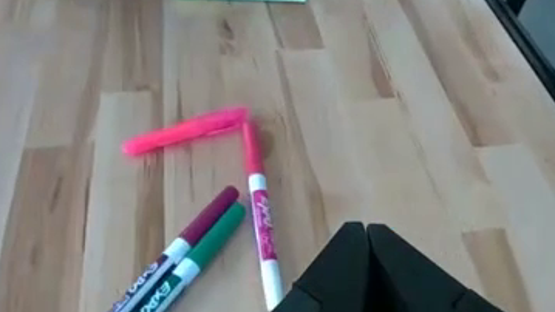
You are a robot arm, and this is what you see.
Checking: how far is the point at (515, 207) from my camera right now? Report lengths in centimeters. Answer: Somewhere near 32.5 centimeters.
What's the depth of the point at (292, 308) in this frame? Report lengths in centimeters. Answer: I'd say 6.7 centimeters.
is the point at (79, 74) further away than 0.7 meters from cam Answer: no
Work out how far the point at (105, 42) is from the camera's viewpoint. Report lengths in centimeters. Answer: Around 41.3 centimeters.
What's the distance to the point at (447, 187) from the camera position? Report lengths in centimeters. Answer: 33.4 centimeters, roughly.
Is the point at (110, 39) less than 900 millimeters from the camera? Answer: yes
